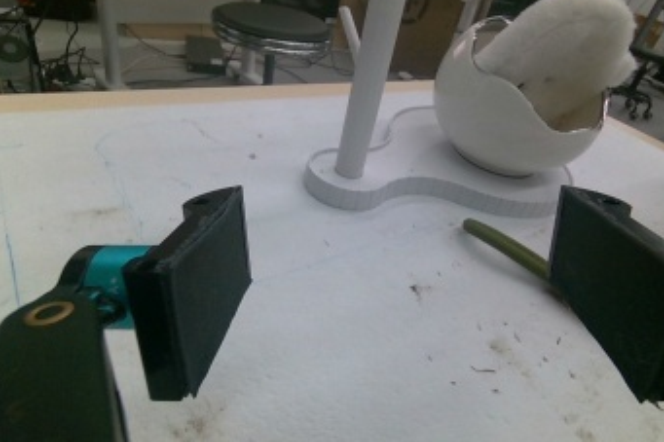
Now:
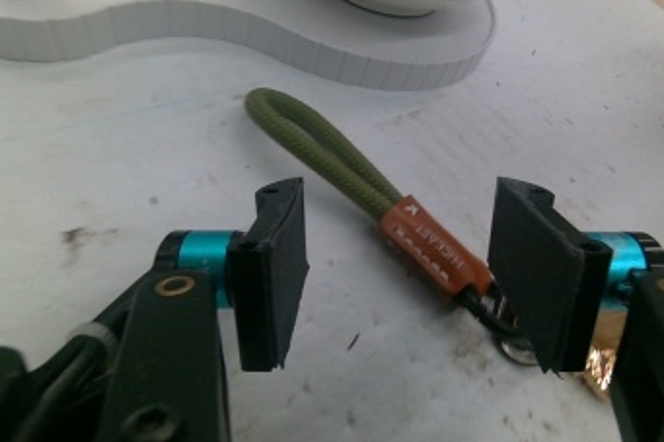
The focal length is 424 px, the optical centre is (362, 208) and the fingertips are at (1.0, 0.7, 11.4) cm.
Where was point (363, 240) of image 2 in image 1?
[544, 294]
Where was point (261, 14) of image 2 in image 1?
[453, 180]
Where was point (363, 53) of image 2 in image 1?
[508, 198]
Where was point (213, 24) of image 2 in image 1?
[426, 187]
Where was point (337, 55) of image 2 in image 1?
[496, 199]
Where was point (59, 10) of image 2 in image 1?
[370, 186]
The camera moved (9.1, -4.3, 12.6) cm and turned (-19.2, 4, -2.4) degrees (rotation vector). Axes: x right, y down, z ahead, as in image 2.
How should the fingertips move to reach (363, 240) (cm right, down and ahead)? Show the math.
Same point in image 1: (544, 294)
Lens distortion: small
With the camera's turn undone = (544, 294) rotated by (19.2, -4, 2.4) degrees = (507, 157)
Parallax in x = 507 - 363 = 144 px
Pixels from centre = 507 - 362 = 145 px
Depth = (focal length × move right - pixels from centre × move ahead) / parallax = (424 × 9.1 - 145 × 12.6) / 144 = (3858.4 - 1827) / 144 = 2031.4 / 144 = 14.1 cm
Right of the camera = (x - centre x) × depth / focal length = (363 - 362) × 14.1 / 424 = 0.0 cm
Down from the camera = (y - centre y) × depth / focal length = (240 - 208) × 14.1 / 424 = 1.1 cm
From the fingertips = (right, down, depth) - fingertips = (0.0, 1.1, 14.1) - (1.0, 0.7, 11.4) = (-1.0, 0.4, 2.7) cm
Is that point where the fingertips would close? no
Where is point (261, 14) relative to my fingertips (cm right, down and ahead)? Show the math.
Same point in image 1: (453, 180)
Lens distortion: small
With the camera's turn undone = (453, 180) rotated by (19.2, -4, 2.4) degrees = (433, 33)
Parallax in x = 433 - 261 = 172 px
Pixels from centre = 433 - 362 = 71 px
Depth = (focal length × move right - pixels from centre × move ahead) / parallax = (424 × 9.1 - 71 × 12.6) / 172 = (3858.4 - 894.6) / 172 = 2963.8 / 172 = 17.2 cm
Right of the camera = (x - centre x) × depth / focal length = (261 - 362) × 17.2 / 424 = -4.1 cm
Down from the camera = (y - centre y) × depth / focal length = (14 - 208) × 17.2 / 424 = -7.9 cm
From the fingertips = (right, down, depth) - fingertips = (-4.1, -7.9, 17.2) - (1.0, 0.7, 11.4) = (-5.1, -8.6, 5.8) cm
Is that point where the fingertips would close? no
